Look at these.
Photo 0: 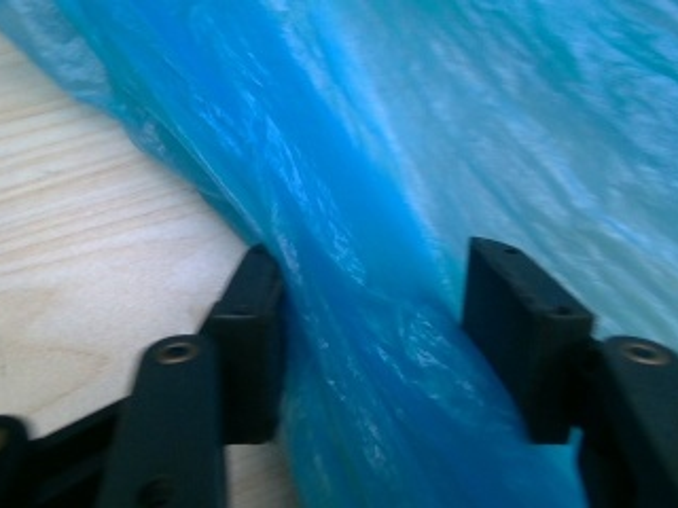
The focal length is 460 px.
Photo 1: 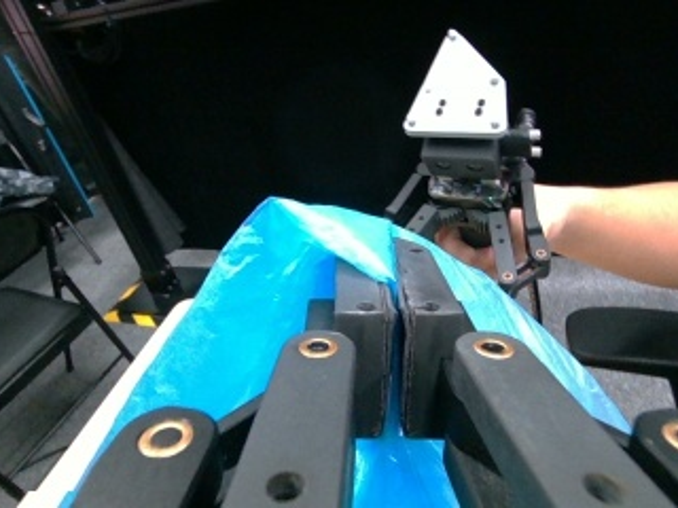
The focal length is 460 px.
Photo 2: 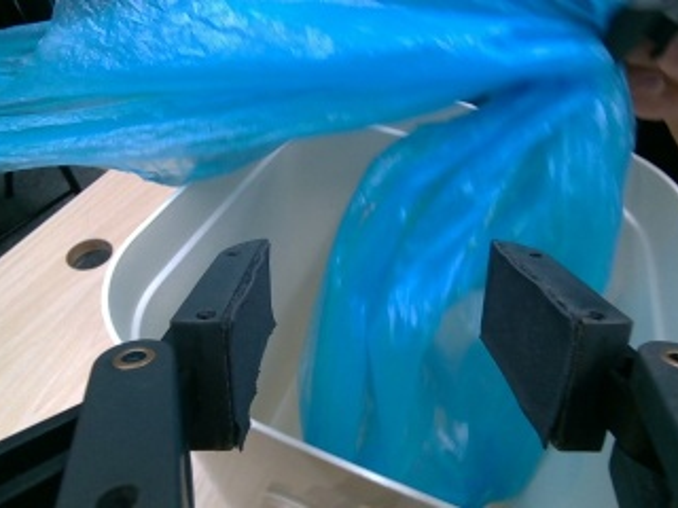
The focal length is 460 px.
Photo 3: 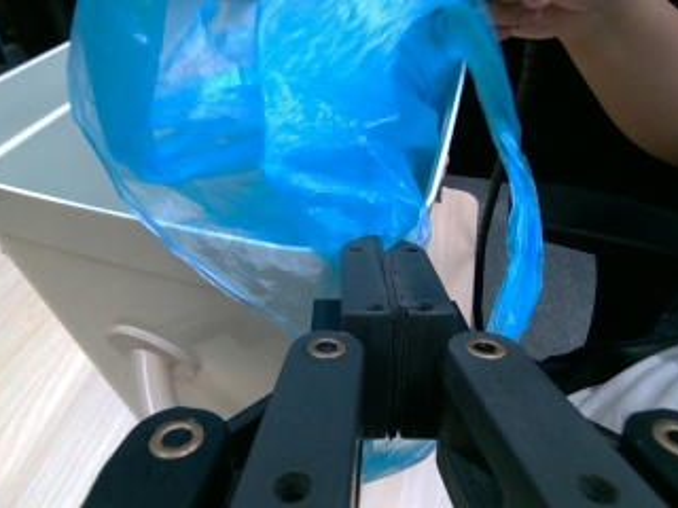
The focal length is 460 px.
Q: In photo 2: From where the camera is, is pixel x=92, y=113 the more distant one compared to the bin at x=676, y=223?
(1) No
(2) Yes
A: (1) No
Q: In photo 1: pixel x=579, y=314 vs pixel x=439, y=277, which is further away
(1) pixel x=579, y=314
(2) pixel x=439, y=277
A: (1) pixel x=579, y=314
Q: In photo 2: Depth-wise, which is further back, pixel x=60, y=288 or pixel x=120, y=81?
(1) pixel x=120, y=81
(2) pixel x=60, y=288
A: (2) pixel x=60, y=288
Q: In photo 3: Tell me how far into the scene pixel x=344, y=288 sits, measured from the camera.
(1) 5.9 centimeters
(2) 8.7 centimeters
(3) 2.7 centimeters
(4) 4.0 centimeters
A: (2) 8.7 centimeters
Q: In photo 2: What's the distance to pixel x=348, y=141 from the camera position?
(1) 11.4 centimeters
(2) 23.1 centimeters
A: (2) 23.1 centimeters
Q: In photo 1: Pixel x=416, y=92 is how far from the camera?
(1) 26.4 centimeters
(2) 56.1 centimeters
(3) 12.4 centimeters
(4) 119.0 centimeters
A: (4) 119.0 centimeters
